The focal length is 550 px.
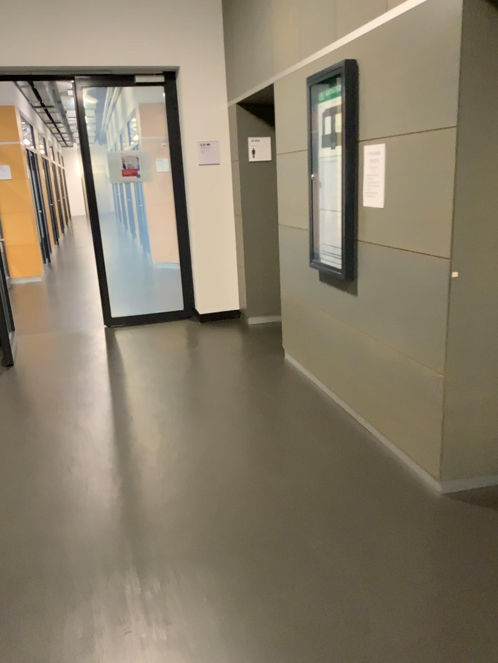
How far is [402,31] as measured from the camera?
2.34 metres

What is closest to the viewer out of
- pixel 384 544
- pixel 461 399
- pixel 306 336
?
pixel 384 544

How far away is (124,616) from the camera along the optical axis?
6.21 ft

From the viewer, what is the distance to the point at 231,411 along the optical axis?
352 centimetres

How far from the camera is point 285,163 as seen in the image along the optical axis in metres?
3.87

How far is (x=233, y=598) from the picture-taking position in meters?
1.95

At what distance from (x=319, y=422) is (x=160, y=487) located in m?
1.08

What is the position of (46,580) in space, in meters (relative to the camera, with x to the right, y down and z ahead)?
(-0.77, 0.98, 2.09)

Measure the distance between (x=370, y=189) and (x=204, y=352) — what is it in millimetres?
2347

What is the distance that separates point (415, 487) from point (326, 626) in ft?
3.10

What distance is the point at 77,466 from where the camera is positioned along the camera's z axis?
2.93 metres

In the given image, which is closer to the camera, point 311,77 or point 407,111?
point 407,111

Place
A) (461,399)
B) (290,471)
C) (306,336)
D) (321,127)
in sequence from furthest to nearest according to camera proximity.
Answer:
(306,336), (321,127), (290,471), (461,399)

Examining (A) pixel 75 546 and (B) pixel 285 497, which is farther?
(B) pixel 285 497

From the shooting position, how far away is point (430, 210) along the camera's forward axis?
7.57ft

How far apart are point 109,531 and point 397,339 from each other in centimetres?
161

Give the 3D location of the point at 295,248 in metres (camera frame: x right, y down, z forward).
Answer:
(0.34, -0.55, 3.94)

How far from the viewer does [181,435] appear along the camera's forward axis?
10.6ft

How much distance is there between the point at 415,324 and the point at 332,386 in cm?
114

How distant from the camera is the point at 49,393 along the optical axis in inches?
156

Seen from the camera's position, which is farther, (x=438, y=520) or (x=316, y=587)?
(x=438, y=520)

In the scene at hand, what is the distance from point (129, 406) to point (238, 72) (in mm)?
3090

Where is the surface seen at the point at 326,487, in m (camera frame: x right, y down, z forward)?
(0.38, 0.78, 2.61)
